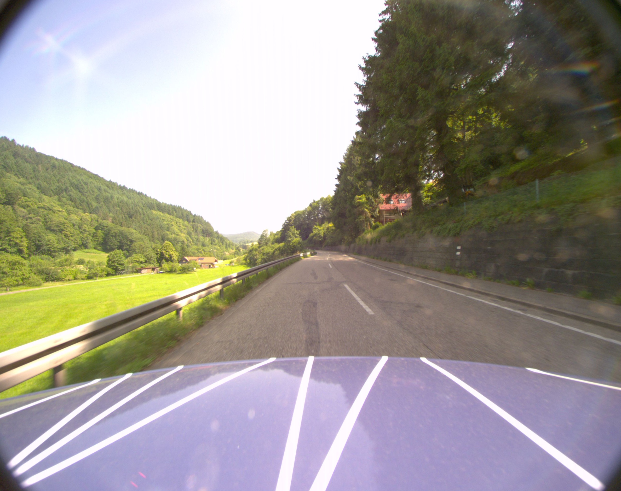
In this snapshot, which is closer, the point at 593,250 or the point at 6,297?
the point at 593,250

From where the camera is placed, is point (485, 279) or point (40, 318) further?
point (40, 318)

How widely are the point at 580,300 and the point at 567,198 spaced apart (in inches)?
131

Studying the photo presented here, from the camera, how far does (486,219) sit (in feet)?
28.7

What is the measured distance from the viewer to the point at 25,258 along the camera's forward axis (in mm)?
74544

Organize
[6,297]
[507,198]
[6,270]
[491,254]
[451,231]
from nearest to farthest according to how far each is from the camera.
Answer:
[491,254]
[507,198]
[451,231]
[6,297]
[6,270]

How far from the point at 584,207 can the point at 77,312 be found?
59557 millimetres

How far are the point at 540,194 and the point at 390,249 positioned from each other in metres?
12.1

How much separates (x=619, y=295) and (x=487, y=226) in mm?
4419

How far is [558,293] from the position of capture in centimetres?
593

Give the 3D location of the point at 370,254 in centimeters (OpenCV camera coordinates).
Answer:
(768, 91, 2876)

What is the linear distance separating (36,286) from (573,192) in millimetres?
119074

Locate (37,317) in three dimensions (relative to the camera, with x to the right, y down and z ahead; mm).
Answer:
(-45490, 11448, 36140)

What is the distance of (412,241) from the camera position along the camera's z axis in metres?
15.8

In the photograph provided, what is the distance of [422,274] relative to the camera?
12.1 meters

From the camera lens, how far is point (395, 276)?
1227 centimetres

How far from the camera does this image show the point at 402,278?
1166cm

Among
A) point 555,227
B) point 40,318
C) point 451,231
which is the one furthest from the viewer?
point 40,318

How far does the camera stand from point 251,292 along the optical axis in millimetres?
8193

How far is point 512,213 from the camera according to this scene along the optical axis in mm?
8067

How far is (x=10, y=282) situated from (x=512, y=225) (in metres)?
112

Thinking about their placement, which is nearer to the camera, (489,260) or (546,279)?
(546,279)

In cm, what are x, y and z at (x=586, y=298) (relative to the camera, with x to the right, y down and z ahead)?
(673, 124, 534)
